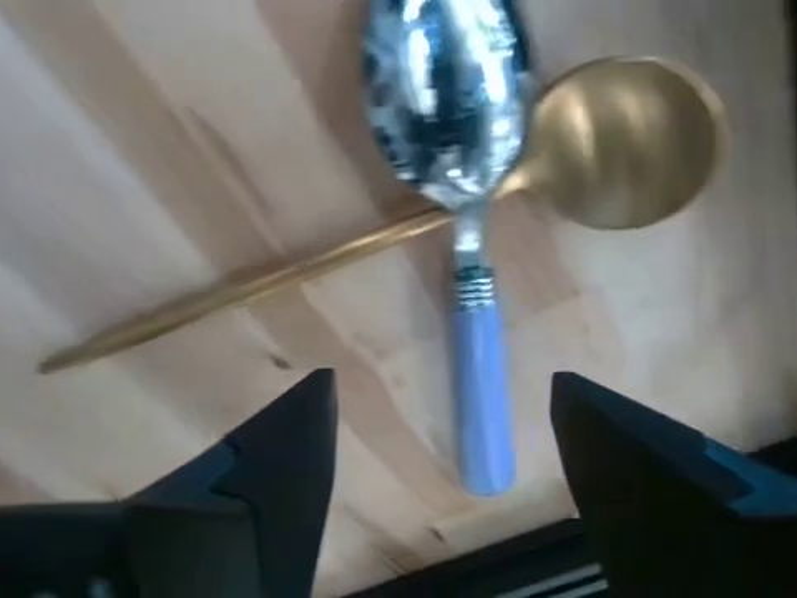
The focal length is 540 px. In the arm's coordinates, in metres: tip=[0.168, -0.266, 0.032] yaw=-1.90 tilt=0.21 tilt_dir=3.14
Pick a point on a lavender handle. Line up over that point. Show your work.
Lavender handle: pixel (484, 404)
Going straight down, the gripper lands at: (436, 283)
Gap right in the image: about 0.016 m
Gap up in the image: about -0.041 m
Image right, in the arm's axes = (cos(yaw), sin(yaw)) = (cos(-1.90), sin(-1.90)) = (-0.323, -0.946)
Image up, in the arm's axes = (-sin(yaw), cos(yaw)) = (0.946, -0.323)
Move = gap right * image right + gap up * image up = 0.016 * (-0.323, -0.946) + (-0.041) * (0.946, -0.323) = (-0.044, -0.002) m
Target = tip + move = (0.168, -0.266) + (-0.044, -0.002) = (0.124, -0.268) m
Length of the move = sqrt((-0.044)^2 + (-0.002)^2) = 0.044 m
Lined up to begin with (within 0.02 m)? 0.044 >= 0.02, so no
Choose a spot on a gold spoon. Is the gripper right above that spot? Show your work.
Gold spoon: pixel (626, 140)
Going straight down, the gripper lands at: (436, 283)
Gap right in the image: about 0.041 m
Gap up in the image: about 0.040 m
Image right, in the arm's axes = (cos(yaw), sin(yaw)) = (cos(-1.90), sin(-1.90)) = (-0.323, -0.946)
Image up, in the arm's axes = (-sin(yaw), cos(yaw)) = (0.946, -0.323)
Move = gap right * image right + gap up * image up = 0.041 * (-0.323, -0.946) + 0.040 * (0.946, -0.323) = (0.025, -0.052) m
Target = tip + move = (0.168, -0.266) + (0.025, -0.052) = (0.193, -0.318) m
Length of the move = sqrt(0.025^2 + (-0.052)^2) = 0.058 m
Lined up (within 0.02 m)? 0.058 >= 0.02, so no
